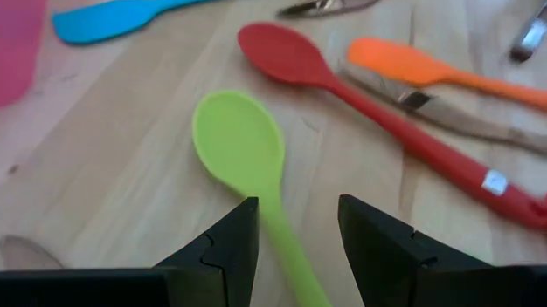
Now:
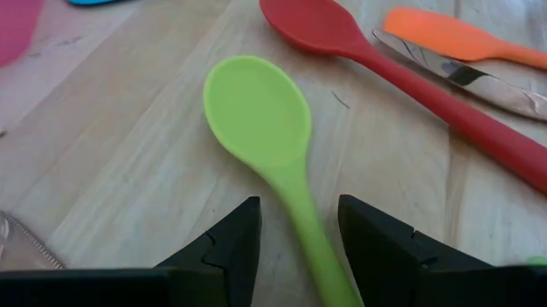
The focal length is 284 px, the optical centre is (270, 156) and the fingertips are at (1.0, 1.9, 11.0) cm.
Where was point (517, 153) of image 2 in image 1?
[455, 167]
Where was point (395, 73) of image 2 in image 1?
[358, 100]
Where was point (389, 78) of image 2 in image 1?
[353, 104]
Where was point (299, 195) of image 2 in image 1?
[275, 213]
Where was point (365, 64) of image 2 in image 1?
[332, 93]
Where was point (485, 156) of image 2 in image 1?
[433, 170]
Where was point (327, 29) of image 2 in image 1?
[296, 63]
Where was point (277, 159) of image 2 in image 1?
[256, 182]
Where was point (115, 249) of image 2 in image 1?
[123, 263]
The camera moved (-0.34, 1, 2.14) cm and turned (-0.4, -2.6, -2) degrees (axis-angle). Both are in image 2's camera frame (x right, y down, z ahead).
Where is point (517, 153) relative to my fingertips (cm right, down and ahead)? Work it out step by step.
In image 1: (455, 167)
Lens distortion: small
Corrected for the turn = (455, 167) rotated by (0.4, 2.6, 2) degrees = (473, 172)
Disparity in x = 473 - 517 = -44 px
Pixels from centre = 473 - 270 = 203 px
Depth = (focal length * move right - pixels from centre * move ahead) / disparity = (284 * (-0.34) - 203 * 2.14) / (-44) = (-96.56 - 434.42) / (-44) = -530.98 / (-44) = 12.1 cm
Right of the camera ~ 10.7 cm
Down from the camera ~ -0.2 cm
From the fingertips = (right, down, depth) - fingertips = (10.7, -0.2, 12.1) - (1.0, 1.9, 11.0) = (9.7, -2.1, 1.1) cm
Is that point where the fingertips would close? no
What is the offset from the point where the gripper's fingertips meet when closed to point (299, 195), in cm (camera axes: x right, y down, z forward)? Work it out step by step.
In image 1: (275, 213)
Lens distortion: small
Corrected for the turn = (275, 213) rotated by (0.4, 2.6, 2) degrees = (286, 211)
Disparity in y = 211 - 195 = 16 px
Pixels from centre = 211 - 156 = 55 px
Depth = (focal length * move down - pixels from centre * move ahead) / disparity = (284 * 1 - 55 * 2.14) / 16 = (284 - 117.7) / 16 = 166.3 / 16 = 10.4 cm
Right of the camera = (x - centre x) * depth / focal length = (299 - 270) * 10.4 / 284 = 1.1 cm
Down from the camera = (y - centre y) * depth / focal length = (195 - 156) * 10.4 / 284 = 1.4 cm
From the fingertips = (right, down, depth) - fingertips = (1.1, 1.4, 10.4) - (1.0, 1.9, 11.0) = (0.1, -0.5, -0.6) cm
Is that point where the fingertips would close? yes
